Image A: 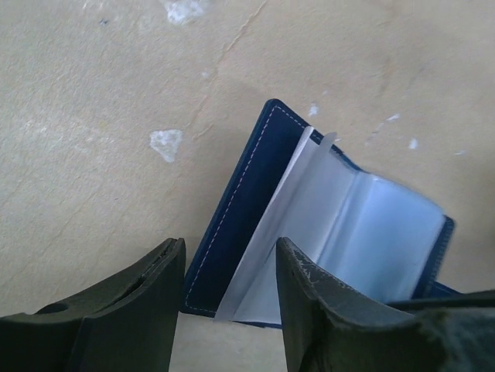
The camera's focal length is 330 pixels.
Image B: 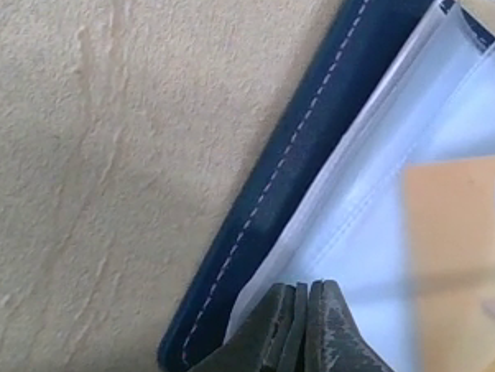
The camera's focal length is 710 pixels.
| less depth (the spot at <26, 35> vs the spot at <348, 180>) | The spot at <26, 35> |
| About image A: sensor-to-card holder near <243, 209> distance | 16.6 cm |
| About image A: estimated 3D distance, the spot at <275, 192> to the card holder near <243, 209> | 1.8 cm |
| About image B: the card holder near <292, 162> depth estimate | 15.3 cm |
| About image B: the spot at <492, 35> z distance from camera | 17.8 cm |
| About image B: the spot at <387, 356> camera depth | 16.1 cm |
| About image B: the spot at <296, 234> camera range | 15.3 cm |
